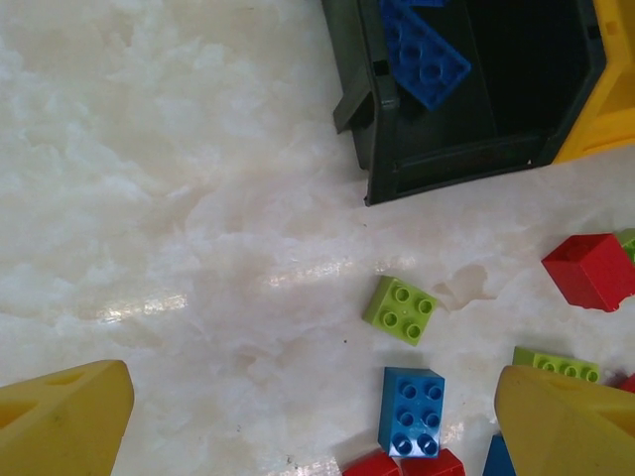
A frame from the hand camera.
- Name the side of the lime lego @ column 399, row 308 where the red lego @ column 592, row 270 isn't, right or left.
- left
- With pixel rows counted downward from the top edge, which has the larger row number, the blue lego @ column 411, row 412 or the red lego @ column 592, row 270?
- the blue lego
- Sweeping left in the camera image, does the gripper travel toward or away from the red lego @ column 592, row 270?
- away from
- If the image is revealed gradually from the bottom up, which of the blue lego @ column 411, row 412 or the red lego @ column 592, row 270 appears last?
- the red lego
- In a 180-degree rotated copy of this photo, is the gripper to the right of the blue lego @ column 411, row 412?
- yes
